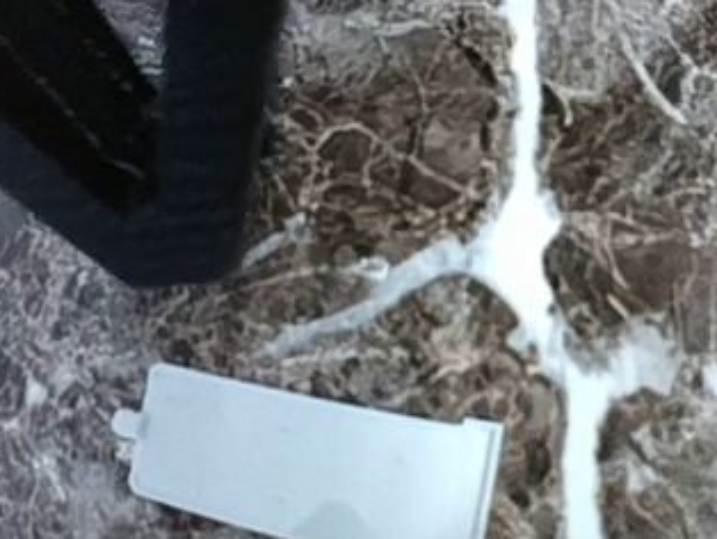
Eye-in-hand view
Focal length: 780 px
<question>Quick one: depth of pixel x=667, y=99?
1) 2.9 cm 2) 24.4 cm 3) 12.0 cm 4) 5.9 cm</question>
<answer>3)</answer>
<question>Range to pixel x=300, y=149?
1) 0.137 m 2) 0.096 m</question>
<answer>1)</answer>
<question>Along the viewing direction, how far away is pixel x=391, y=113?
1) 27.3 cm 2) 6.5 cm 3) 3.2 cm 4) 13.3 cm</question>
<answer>4)</answer>
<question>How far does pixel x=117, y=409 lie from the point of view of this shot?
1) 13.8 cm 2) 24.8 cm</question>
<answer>1)</answer>
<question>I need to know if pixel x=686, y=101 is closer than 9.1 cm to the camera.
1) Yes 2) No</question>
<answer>2)</answer>
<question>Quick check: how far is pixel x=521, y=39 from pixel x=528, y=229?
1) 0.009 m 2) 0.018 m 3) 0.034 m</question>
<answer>3)</answer>
